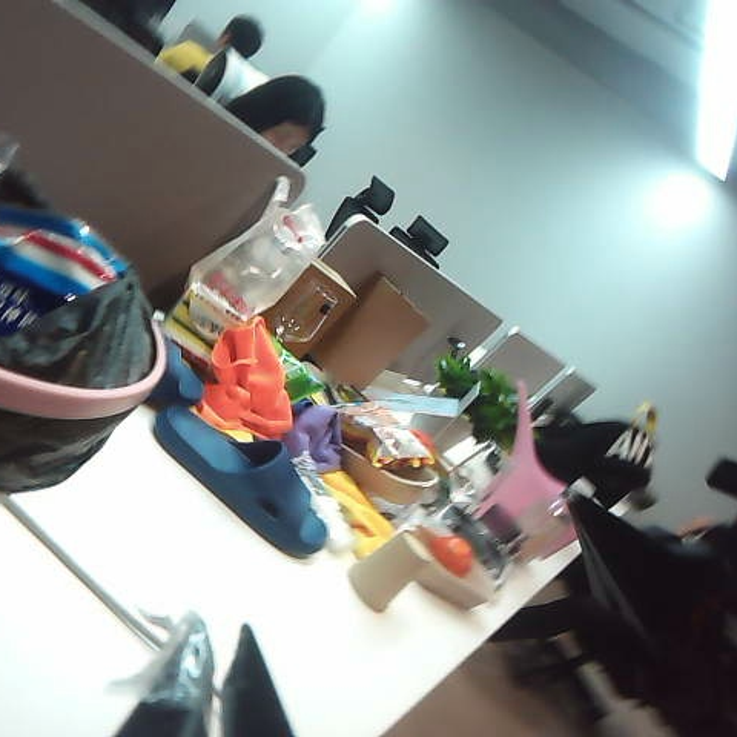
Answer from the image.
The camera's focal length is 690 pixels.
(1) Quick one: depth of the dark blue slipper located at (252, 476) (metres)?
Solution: Somewhere near 0.868 m.
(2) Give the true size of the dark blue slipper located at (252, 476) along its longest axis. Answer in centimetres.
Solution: Estimated 26.1 cm.
